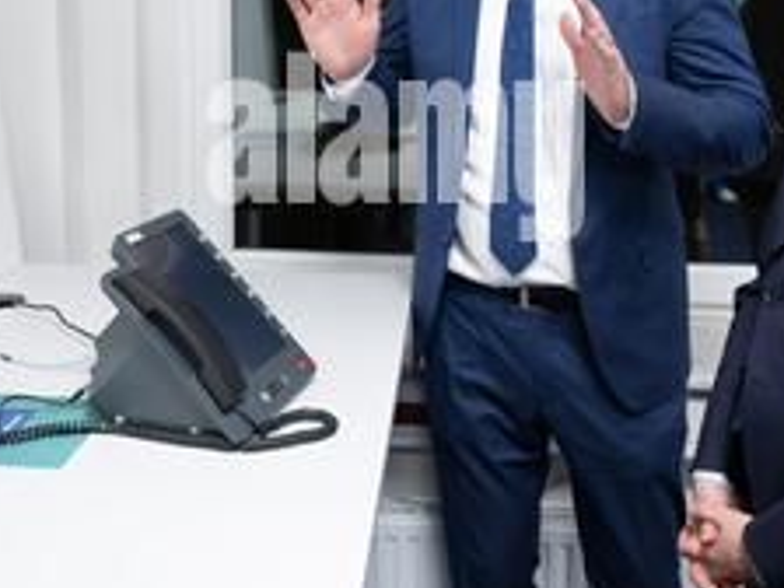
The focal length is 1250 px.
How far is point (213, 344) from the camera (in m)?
1.519
